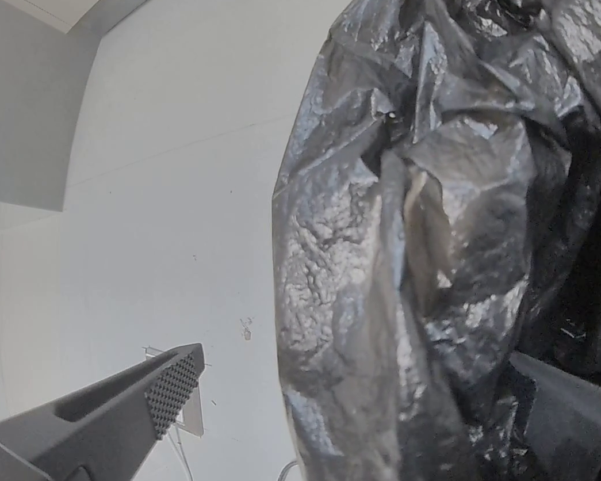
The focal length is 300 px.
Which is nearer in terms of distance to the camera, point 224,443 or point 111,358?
point 224,443

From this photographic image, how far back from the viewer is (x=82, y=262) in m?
0.569

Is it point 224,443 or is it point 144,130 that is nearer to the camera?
point 224,443

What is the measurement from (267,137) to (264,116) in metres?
0.032

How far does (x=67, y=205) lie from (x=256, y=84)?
22.98 inches

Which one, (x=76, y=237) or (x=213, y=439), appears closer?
(x=213, y=439)

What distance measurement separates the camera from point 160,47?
1.672 ft

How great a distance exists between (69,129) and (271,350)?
0.761 m

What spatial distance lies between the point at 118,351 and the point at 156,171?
1.075ft

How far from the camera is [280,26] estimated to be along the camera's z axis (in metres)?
0.375

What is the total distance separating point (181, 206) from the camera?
42.9cm

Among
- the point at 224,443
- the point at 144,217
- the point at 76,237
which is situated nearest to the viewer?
the point at 224,443

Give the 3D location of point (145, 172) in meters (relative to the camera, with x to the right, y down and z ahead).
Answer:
(-0.272, -0.112, 0.481)

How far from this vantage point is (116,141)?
1.778ft

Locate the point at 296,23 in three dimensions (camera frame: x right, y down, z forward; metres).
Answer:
(-0.013, -0.312, 0.363)

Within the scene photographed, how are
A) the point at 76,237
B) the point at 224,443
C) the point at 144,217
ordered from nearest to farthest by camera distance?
the point at 224,443 < the point at 144,217 < the point at 76,237

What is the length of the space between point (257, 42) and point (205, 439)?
591 mm

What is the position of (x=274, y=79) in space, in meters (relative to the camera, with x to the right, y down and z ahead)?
(-0.040, -0.218, 0.370)

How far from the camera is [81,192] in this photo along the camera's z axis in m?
0.596

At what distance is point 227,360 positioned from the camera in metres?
0.373

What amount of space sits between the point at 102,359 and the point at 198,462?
280mm

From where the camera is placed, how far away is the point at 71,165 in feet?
2.108

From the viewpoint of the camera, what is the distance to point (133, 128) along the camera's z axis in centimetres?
51.5
